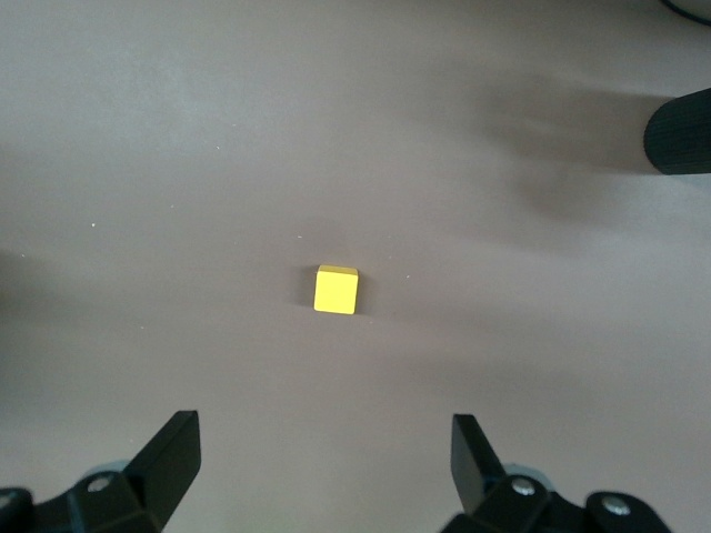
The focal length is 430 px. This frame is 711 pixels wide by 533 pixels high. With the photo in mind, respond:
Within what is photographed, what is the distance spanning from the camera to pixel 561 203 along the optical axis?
0.561 m

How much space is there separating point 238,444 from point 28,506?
21.80 inches

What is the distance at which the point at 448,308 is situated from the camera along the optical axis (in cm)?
58.3

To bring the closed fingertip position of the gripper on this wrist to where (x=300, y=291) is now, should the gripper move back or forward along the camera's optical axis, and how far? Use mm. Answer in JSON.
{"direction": "forward", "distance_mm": 411}

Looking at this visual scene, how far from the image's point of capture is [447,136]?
0.543 m

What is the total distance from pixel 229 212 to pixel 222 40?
0.208 meters

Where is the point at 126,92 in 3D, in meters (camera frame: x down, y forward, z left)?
(-0.217, 0.526, 0.287)

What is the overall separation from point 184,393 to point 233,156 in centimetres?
33.3

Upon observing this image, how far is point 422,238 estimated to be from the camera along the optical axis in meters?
0.565

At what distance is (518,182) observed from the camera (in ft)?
1.822

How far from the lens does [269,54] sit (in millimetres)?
522

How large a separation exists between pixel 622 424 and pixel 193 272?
0.643m

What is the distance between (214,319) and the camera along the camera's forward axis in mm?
579

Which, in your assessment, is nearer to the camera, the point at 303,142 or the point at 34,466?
the point at 303,142

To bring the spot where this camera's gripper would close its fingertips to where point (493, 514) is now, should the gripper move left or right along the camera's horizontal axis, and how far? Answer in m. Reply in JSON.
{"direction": "right", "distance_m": 0.041}

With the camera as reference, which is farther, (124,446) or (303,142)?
(124,446)

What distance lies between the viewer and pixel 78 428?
23.77 inches

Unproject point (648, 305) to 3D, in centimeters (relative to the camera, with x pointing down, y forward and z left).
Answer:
(5.2, 58.8, -40.0)

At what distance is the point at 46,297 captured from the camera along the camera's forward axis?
0.569 m

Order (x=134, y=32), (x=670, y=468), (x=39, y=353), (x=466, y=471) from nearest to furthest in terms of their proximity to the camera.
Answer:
1. (x=466, y=471)
2. (x=134, y=32)
3. (x=39, y=353)
4. (x=670, y=468)

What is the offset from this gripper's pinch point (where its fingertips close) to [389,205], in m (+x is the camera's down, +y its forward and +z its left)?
(-0.140, 0.393, -0.051)

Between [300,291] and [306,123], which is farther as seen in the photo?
[300,291]

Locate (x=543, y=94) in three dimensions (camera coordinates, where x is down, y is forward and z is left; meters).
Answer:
(-0.218, 0.537, -0.233)

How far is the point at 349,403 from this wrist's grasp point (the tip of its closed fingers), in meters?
0.460

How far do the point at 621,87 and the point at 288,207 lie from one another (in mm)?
449

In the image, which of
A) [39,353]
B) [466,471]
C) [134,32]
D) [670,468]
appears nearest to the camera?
[466,471]

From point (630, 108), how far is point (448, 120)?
0.234 meters
